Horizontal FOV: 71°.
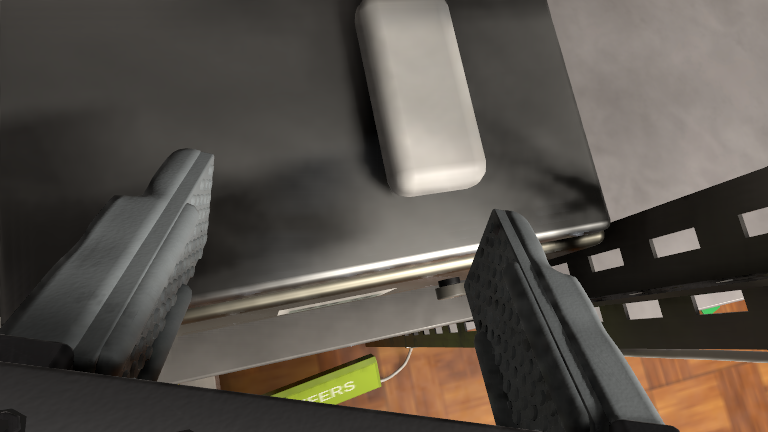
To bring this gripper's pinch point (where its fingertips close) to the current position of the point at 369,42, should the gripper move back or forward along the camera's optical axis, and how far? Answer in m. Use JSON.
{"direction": "forward", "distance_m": 0.061}

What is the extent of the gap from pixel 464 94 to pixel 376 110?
0.036m

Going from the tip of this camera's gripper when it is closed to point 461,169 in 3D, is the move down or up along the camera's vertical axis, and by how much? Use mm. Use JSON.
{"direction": "up", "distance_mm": 20}

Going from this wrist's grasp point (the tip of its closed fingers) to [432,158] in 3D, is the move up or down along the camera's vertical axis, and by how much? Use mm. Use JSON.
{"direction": "up", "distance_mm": 24}

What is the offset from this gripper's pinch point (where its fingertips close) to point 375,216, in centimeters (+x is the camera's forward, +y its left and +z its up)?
(6.3, -0.7, 0.2)

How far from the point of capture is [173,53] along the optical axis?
21.4 cm

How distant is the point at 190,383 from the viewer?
916mm

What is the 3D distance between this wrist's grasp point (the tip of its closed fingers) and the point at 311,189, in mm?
64

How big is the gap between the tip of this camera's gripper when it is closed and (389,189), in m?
0.069

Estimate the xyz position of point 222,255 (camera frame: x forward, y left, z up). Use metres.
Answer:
(0.200, 0.060, -0.015)

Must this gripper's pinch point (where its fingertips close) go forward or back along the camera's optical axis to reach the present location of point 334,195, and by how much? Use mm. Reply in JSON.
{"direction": "forward", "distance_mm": 61}

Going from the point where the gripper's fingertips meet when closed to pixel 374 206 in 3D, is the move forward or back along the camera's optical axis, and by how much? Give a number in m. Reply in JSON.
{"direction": "forward", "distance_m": 0.063}

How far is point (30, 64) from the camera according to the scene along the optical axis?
0.201 m

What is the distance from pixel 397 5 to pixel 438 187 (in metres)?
0.075

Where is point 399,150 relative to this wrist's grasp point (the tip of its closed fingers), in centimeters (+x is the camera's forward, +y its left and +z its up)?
(5.1, -1.6, 2.7)

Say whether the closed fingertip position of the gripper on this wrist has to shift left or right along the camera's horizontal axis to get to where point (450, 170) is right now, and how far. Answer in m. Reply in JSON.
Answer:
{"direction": "right", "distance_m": 0.035}

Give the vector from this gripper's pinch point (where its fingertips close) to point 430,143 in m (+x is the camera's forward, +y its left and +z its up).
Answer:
(0.053, -0.028, 0.030)

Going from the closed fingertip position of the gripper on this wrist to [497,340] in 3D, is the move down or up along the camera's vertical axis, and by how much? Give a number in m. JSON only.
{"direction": "down", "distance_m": 0.028}

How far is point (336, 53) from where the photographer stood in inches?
9.00
